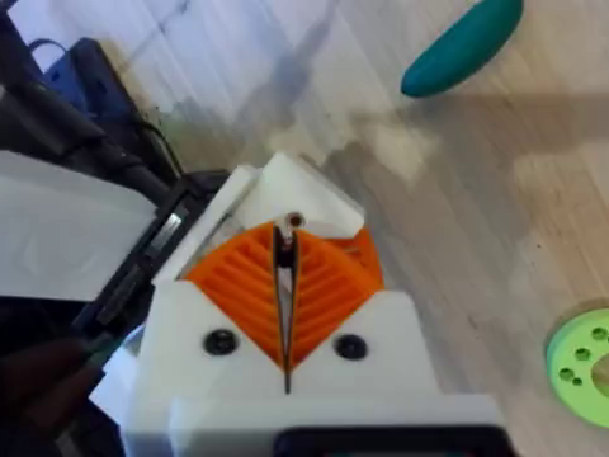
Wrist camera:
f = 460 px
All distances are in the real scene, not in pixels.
The point at x=350, y=78 and the point at x=602, y=154 are 18.4 centimetres apart.
The z-distance from the camera to the point at x=237, y=98 is 38.6 centimetres.
In the real scene, the point at x=462, y=199 and the point at x=237, y=98 are separated by 19.8 centimetres, point to point.
The point at x=325, y=321 is at a depth of 14.7 centimetres.
Checking the point at x=602, y=154 against the point at x=39, y=52, the one with less depth is the point at x=602, y=154.
The camera is separated from the point at x=350, y=78 by 36.1 centimetres.
